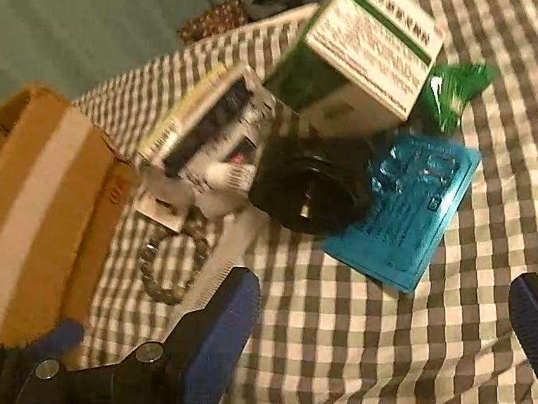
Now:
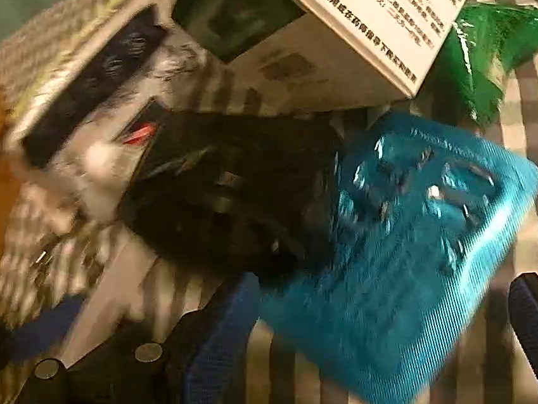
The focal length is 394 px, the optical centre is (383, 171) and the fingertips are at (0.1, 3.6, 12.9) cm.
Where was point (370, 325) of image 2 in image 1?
[393, 241]
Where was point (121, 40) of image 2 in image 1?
[227, 99]
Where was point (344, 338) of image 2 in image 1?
[379, 251]
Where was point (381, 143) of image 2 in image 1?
[394, 150]
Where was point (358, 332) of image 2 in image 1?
[386, 246]
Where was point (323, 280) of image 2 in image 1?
[366, 222]
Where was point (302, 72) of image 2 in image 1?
[345, 114]
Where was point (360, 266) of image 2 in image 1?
[386, 212]
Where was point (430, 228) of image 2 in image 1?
[422, 189]
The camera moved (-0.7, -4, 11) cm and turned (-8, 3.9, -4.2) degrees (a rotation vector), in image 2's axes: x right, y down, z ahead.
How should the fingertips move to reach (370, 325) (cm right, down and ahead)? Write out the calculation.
In image 1: (393, 241)
Lens distortion: small
With the camera's turn undone = (393, 241) rotated by (8, -3.9, 4.2) degrees = (363, 185)
Shift in y = 185 - 325 = -140 px
Pixels from centre = 185 - 171 = 14 px
Depth = (focal length * move down - pixels from centre * move ahead) / shift = (394 * (-4) - 14 * 11) / (-140) = (-1576 - 154) / (-140) = -1730 / (-140) = 12.4 cm
Right of the camera ~ -0.4 cm
Down from the camera ~ 5.1 cm
Offset = (right, down, depth) - fingertips = (-0.4, 5.1, 12.4) - (0.1, 3.6, 12.9) = (-0.5, 1.5, -0.5) cm
Between the fingers? maybe
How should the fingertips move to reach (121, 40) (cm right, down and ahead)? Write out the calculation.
In image 1: (227, 99)
Lens distortion: too large to triangulate
Depth by eye ~ 15.2 cm
Right of the camera ~ -12.7 cm
Down from the camera ~ -6.3 cm
Offset = (right, down, depth) - fingertips = (-12.7, -6.3, 15.2) - (0.1, 3.6, 12.9) = (-12.8, -9.9, 2.3) cm
Between the fingers? no
